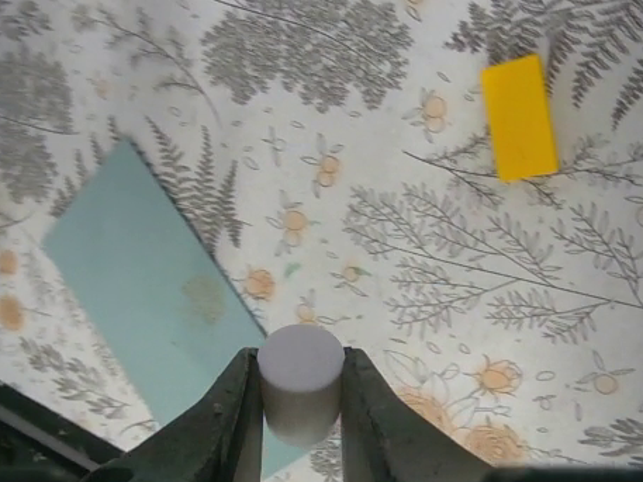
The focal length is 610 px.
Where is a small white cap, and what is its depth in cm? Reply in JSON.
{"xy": [301, 354], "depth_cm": 13.4}
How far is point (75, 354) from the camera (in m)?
0.43
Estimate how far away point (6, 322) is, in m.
0.47
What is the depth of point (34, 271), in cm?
43.9
